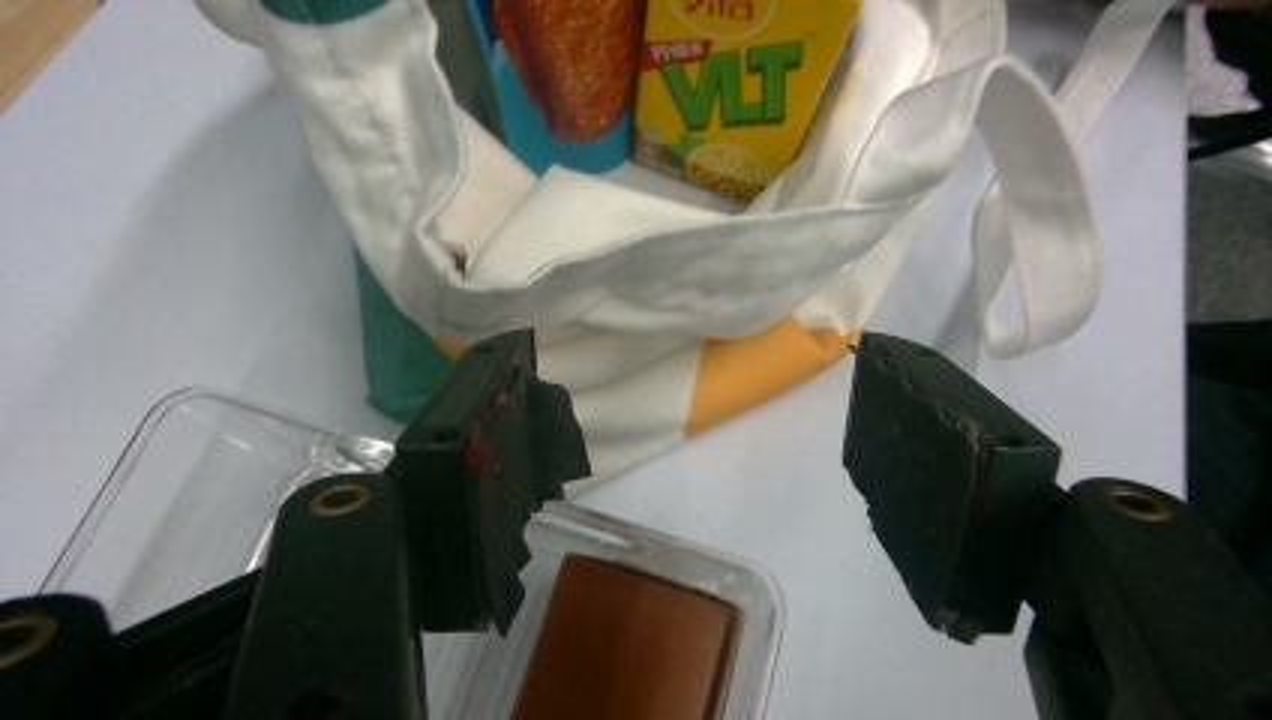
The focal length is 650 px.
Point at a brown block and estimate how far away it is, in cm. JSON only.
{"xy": [631, 643], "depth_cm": 15.6}
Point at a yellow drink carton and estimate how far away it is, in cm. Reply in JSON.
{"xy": [742, 79], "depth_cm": 22.2}
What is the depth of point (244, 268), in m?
0.253
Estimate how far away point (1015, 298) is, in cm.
24.7
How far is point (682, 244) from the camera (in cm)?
15.8
